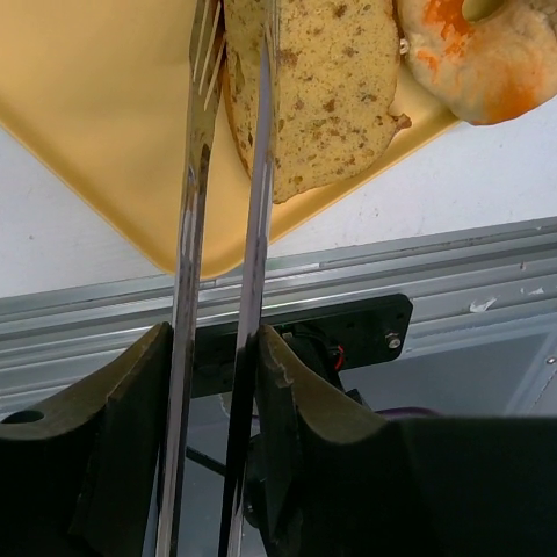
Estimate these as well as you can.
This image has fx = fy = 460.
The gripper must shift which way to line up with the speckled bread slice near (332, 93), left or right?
right

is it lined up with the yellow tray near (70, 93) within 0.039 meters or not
No

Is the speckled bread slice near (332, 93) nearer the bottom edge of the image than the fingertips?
No

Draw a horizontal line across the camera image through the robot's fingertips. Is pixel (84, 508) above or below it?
Below

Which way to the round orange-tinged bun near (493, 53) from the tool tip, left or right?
right

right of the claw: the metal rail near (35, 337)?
No

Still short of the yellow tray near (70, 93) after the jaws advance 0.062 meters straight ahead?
Yes

